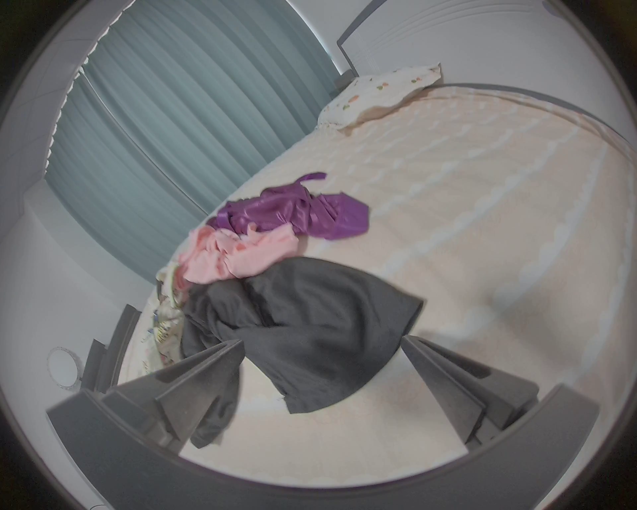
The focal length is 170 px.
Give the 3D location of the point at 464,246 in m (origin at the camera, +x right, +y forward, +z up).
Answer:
(0.123, 0.118, 0.008)

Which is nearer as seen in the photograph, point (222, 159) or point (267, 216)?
point (267, 216)

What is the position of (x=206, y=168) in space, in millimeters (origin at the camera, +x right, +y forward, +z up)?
(-991, 1255, 769)

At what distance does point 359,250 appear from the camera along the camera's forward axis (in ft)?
0.595

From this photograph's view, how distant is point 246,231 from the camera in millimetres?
264

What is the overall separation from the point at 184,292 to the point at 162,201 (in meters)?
1.838

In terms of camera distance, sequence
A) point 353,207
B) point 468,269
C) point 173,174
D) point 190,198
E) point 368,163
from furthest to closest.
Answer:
point 190,198 > point 173,174 > point 368,163 > point 353,207 > point 468,269

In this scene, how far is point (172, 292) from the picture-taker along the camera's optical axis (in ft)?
0.700

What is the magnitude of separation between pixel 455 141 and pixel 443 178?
4.50 inches

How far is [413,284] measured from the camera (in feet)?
0.418

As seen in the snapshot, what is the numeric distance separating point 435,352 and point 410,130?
420 mm

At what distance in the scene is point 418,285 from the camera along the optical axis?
0.124 metres

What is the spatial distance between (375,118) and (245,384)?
2.361 feet

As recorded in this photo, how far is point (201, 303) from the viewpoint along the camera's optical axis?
0.198 metres

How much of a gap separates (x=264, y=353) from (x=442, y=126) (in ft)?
1.538

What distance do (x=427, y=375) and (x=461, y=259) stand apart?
0.098m

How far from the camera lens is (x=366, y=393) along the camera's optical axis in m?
0.097

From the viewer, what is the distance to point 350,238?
0.199 meters

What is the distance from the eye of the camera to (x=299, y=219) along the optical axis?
0.783 ft

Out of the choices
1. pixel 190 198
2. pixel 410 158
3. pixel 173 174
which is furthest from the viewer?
pixel 190 198

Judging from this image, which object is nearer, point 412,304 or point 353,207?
point 412,304

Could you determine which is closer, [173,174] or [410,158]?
[410,158]

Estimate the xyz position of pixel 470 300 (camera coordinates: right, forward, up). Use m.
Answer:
(0.107, 0.094, -0.032)
